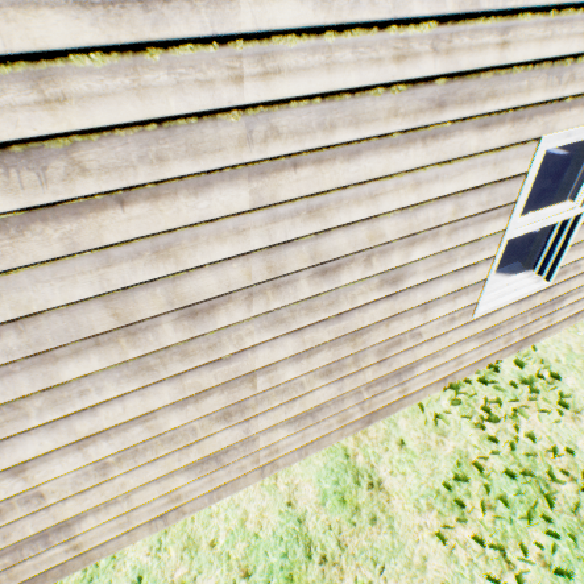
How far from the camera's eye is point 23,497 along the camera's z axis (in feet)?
7.64

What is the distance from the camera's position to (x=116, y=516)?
113 inches

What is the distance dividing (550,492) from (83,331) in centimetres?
374

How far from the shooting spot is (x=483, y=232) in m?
3.15

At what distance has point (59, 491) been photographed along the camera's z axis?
8.04 ft

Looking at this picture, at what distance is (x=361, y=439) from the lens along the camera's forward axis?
396 cm

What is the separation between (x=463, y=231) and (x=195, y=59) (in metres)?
2.19

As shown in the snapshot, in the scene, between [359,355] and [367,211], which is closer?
[367,211]

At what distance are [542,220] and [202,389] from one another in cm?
294

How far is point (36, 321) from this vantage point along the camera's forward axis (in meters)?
1.77

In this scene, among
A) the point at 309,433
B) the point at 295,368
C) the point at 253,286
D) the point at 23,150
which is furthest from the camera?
the point at 309,433

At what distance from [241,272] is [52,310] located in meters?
0.91

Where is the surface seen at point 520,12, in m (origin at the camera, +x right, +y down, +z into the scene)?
(1.13, -1.40, 2.17)

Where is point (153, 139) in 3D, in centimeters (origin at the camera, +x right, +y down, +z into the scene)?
(-54, -60, 160)

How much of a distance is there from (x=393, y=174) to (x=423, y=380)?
237cm

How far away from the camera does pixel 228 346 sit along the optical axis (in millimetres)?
2473

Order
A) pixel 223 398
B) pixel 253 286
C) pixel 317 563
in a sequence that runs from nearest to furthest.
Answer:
1. pixel 253 286
2. pixel 223 398
3. pixel 317 563

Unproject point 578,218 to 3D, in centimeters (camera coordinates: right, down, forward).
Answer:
(243, -64, 377)

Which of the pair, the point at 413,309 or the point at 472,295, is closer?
the point at 413,309

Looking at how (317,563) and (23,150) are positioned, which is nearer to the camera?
(23,150)

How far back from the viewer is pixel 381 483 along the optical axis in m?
3.65

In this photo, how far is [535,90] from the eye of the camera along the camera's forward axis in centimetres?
256

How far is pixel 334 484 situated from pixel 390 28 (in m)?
3.29
